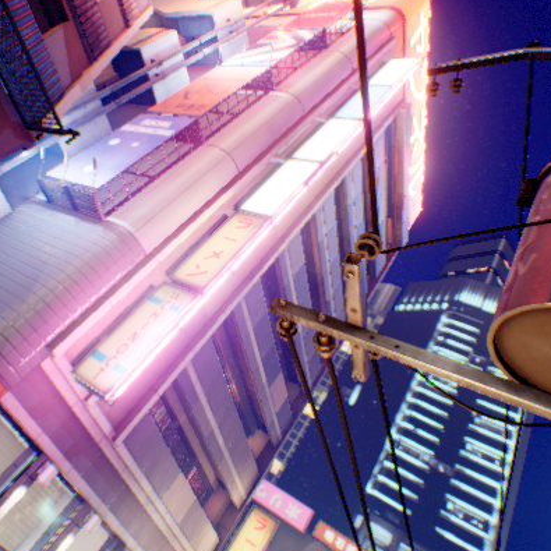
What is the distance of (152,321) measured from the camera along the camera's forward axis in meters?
11.3

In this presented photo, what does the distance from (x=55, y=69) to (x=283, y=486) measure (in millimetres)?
60130

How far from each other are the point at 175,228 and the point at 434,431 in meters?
59.1

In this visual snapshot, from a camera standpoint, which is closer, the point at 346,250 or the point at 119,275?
the point at 119,275

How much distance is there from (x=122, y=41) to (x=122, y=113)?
647 centimetres

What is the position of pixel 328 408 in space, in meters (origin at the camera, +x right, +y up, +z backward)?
(6.94, -18.22, -66.96)

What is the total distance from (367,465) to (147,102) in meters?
55.2

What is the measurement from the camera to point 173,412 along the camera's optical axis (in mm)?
17426

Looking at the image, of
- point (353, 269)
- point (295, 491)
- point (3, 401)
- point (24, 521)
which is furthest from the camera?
point (295, 491)

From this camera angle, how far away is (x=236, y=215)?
1416 cm

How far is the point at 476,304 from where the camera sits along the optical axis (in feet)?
252

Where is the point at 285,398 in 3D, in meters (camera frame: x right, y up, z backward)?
(0.30, -5.73, -22.40)

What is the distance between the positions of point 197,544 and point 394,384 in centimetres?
5365

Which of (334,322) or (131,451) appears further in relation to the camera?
(131,451)

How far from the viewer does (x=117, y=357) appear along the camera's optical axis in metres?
10.5

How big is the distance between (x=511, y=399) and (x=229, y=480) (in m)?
19.2

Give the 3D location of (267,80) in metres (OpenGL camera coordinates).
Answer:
(-0.38, 7.81, -17.05)

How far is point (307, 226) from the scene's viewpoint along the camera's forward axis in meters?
21.4

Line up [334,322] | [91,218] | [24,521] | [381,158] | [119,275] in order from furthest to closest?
[381,158]
[24,521]
[91,218]
[119,275]
[334,322]

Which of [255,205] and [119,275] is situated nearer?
[119,275]

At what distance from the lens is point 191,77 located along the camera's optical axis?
2024 centimetres

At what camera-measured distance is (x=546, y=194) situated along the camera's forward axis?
3.13 meters

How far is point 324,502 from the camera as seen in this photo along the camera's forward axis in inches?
2291
